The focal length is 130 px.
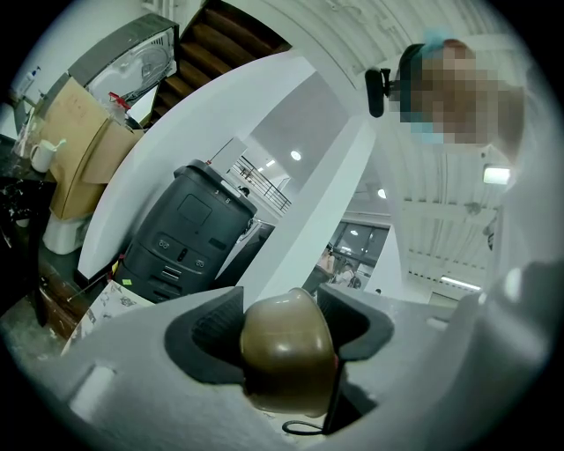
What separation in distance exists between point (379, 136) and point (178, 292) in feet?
7.174

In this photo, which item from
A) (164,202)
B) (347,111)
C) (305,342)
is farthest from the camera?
(347,111)

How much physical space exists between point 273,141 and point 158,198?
483.7 cm

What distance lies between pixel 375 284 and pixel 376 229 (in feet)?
8.734

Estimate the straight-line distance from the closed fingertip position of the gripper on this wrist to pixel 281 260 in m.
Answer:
0.491

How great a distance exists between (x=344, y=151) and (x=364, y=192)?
5.149 meters

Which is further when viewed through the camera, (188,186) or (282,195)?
(282,195)

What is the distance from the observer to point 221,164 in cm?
172.5

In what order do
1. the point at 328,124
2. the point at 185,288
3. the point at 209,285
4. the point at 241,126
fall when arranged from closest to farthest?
1. the point at 185,288
2. the point at 209,285
3. the point at 241,126
4. the point at 328,124

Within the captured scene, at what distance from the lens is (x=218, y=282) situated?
44.06 inches

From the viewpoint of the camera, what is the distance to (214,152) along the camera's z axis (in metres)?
1.523

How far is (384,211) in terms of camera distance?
16.363 feet

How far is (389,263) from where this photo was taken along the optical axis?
400.2cm

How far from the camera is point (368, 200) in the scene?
16.679 feet

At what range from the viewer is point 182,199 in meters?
0.600

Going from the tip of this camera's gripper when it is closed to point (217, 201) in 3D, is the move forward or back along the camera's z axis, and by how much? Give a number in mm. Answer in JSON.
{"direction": "forward", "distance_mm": 588}

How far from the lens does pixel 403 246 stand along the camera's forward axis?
2324mm

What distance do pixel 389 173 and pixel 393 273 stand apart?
423.5 cm

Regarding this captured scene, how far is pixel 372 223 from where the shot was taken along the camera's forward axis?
5374 mm

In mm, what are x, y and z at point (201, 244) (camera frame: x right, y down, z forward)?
(-458, 118, 690)

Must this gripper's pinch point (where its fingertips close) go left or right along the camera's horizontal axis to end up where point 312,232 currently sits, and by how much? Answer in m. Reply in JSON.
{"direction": "right", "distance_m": 0.144}

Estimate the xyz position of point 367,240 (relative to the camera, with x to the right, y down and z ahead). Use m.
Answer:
(3.985, 0.759, 5.573)

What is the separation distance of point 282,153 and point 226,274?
505.9cm

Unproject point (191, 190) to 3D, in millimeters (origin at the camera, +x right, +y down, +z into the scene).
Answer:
(-476, -176, 618)

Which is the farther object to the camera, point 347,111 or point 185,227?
point 347,111

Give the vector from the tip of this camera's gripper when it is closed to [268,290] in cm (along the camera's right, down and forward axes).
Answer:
(-6.7, 24.6, 45.1)
